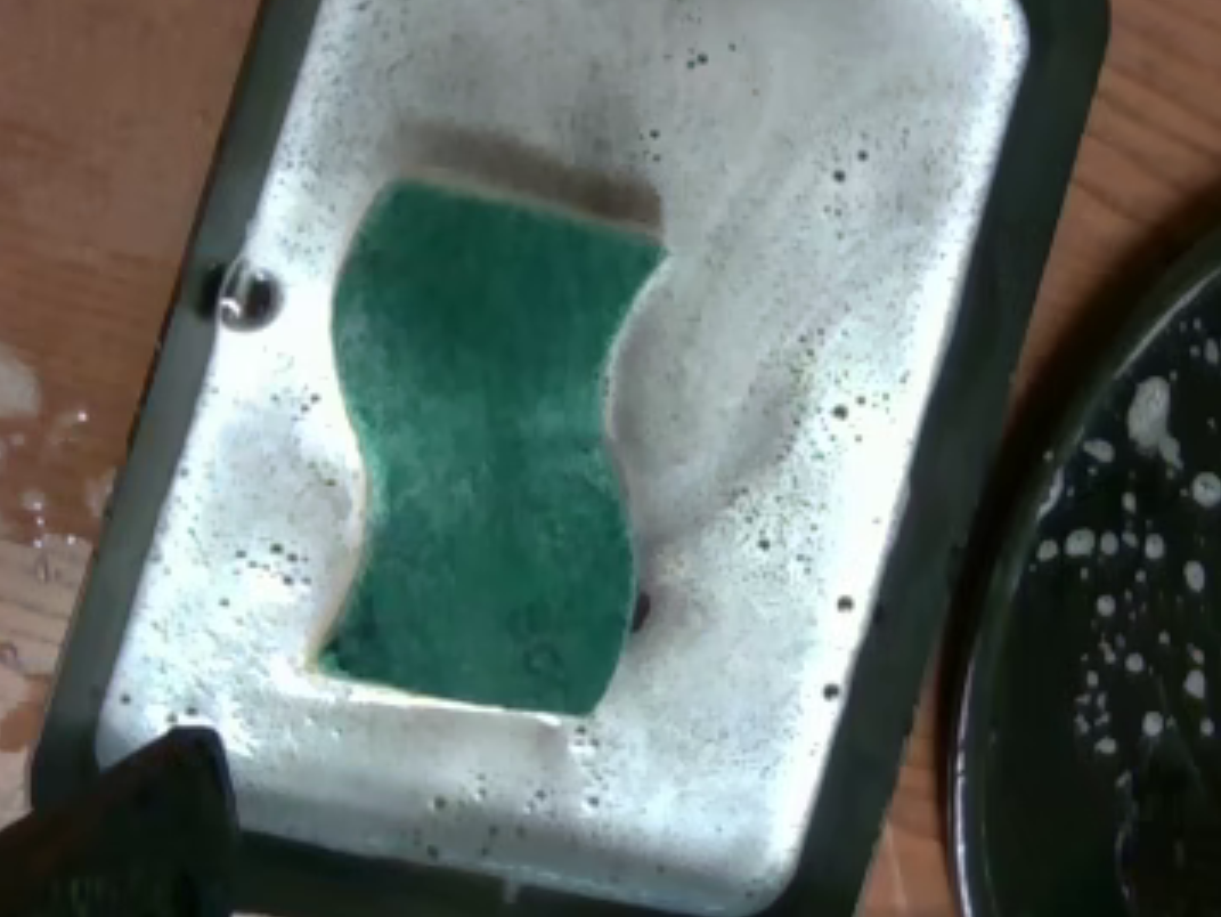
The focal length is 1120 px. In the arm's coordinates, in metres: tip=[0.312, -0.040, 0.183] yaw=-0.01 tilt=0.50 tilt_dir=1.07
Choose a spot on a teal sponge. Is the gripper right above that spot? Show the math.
Teal sponge: at (490, 449)
Spot straight below the gripper: (496, 534)
Offset right in the picture ≈ -0.001 m
Offset up in the picture ≈ 0.019 m
Picture right, in the arm's axes = (cos(yaw), sin(yaw)) = (cos(-0.01), sin(-0.01)) = (1.000, -0.010)
Picture up, in the arm's axes = (-sin(yaw), cos(yaw)) = (0.010, 1.000)
Move = offset right × picture right + offset up × picture up = -0.001 × (1.000, -0.010) + 0.019 × (0.010, 1.000) = (-0.001, 0.019) m
New position = tip + move = (0.312, -0.040) + (-0.001, 0.019) = (0.311, -0.021) m
Length of the move = √((-0.001)² + 0.019²) = 0.019 m
Lined up (within 0.02 m)? 0.019 < 0.02, so yes
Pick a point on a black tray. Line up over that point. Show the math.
Black tray: at (1188, 569)
Spot straight below the gripper: (496, 534)
Offset right in the picture ≈ 0.201 m
Offset up in the picture ≈ -0.018 m
Picture right, in the arm's axes = (cos(yaw), sin(yaw)) = (cos(-0.01), sin(-0.01)) = (1.000, -0.010)
Picture up, in the arm's axes = (-sin(yaw), cos(yaw)) = (0.010, 1.000)
Move = offset right × picture right + offset up × picture up = 0.201 × (1.000, -0.010) + (-0.018) × (0.010, 1.000) = (0.201, -0.020) m
New position = tip + move = (0.312, -0.040) + (0.201, -0.020) = (0.513, -0.060) m
Length of the move = √(0.201² + (-0.020)²) = 0.202 m
Lined up before the move (within 0.02 m)? 0.202 ≥ 0.02, so no
